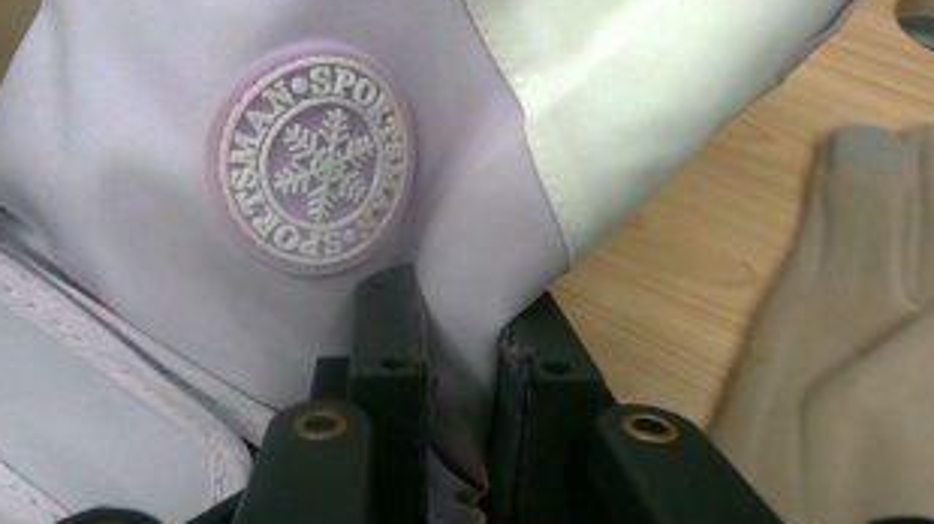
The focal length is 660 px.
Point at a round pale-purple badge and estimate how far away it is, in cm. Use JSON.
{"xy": [314, 134], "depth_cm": 8.4}
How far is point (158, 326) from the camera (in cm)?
8.7
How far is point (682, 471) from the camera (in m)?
0.062
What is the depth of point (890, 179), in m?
0.221
